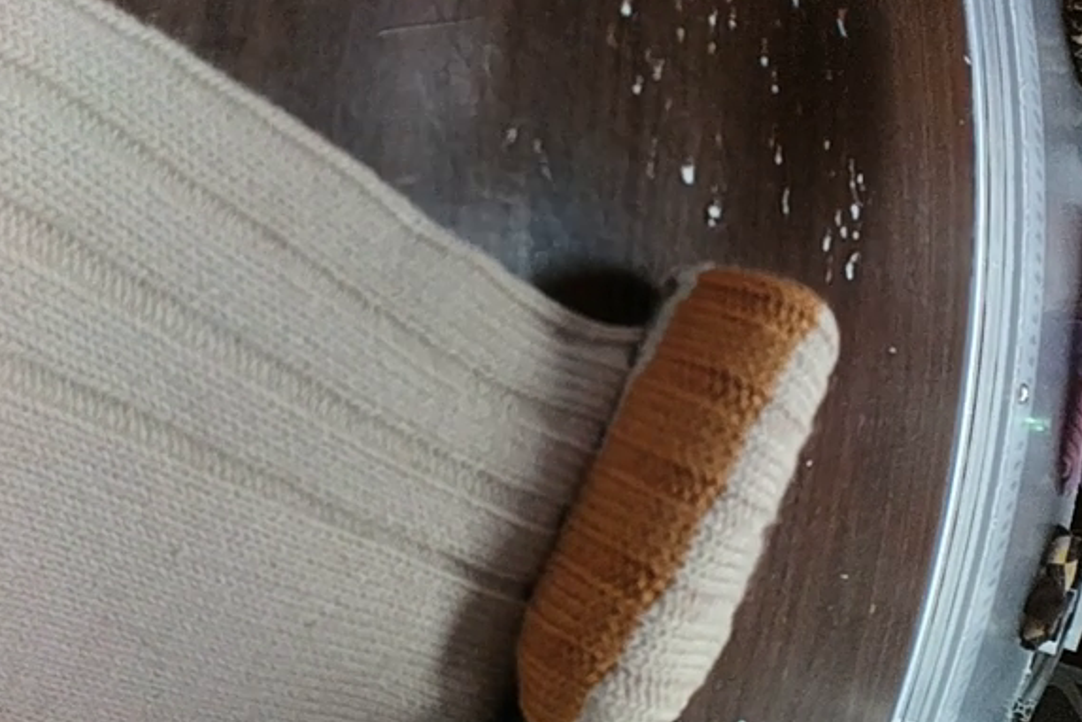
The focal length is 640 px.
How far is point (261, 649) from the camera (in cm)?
6.4
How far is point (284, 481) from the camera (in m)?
0.065
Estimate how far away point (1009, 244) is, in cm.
23.7
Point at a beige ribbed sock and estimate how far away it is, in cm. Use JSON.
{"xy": [278, 437], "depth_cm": 6.4}
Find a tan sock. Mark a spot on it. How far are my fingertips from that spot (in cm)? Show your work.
Where the fingertips would meet: at (584, 720), depth ≈ 9.3 cm
Tan sock: at (642, 588), depth ≈ 7.5 cm
Ahead = object depth - fingertip depth = 7.5 - 9.3 = -1.8 cm
Right of the fingertips ≈ 0.7 cm
Down from the fingertips ≈ -2.9 cm
Distance = √(ahead² + right² + down²) = √((-1.8)² + 0.7² + (-2.9)²) = 3.5 cm
